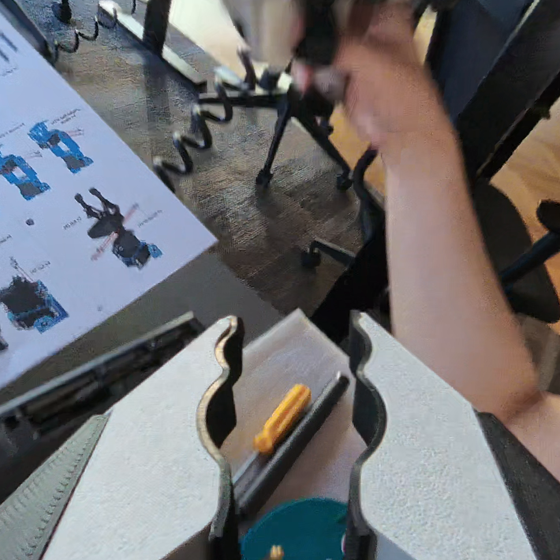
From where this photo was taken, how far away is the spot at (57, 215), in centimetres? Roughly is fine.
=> 39 centimetres.
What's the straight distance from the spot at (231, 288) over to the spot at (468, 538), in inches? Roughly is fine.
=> 15 inches.
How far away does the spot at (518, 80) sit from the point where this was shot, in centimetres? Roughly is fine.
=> 60 centimetres.
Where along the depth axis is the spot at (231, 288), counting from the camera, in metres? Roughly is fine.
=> 0.44 metres.
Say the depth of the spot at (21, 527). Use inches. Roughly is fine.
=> 3 inches.
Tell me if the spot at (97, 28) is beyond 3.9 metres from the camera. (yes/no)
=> No.
